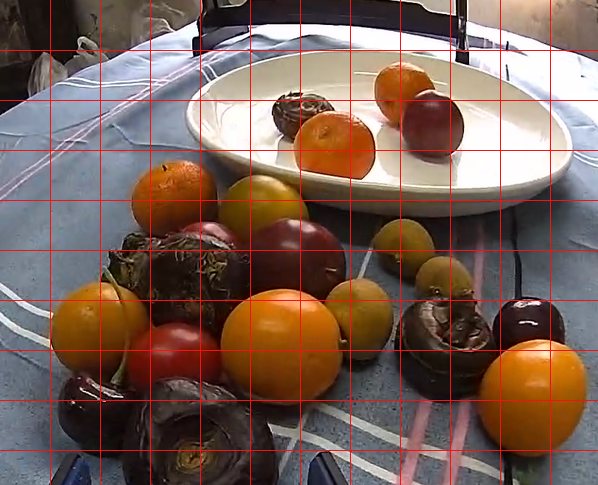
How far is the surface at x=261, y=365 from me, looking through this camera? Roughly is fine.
I'd estimate 13 centimetres.
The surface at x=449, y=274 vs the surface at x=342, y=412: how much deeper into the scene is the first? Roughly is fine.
Around 3 centimetres, I think.
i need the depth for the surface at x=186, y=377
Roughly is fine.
Somewhere near 13 centimetres.
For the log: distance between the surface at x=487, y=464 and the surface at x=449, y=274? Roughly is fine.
That's roughly 7 centimetres.
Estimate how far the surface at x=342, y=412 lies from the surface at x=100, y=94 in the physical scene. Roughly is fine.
Best guess: 45 centimetres.
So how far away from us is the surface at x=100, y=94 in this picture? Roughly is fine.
Looks like 45 centimetres.
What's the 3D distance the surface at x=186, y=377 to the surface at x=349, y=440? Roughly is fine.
Estimated: 6 centimetres.
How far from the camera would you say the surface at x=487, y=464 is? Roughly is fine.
Its depth is about 12 centimetres.
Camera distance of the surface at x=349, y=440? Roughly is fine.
Somewhere near 13 centimetres.
